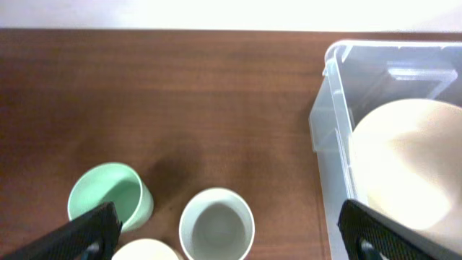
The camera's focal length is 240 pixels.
> With y measured upward from the image's bottom edge, is the y of the white cup at (217, 223) greater than the y of the green cup at (111, 183)?
no
> An arrow drawn on the photo from the green cup at (111, 183) to the white cup at (217, 223) points which way horizontally, left or right?
right
> A crop window starts centred on the image; to move it farther from the green cup at (111, 183), should it slide right or left?
right
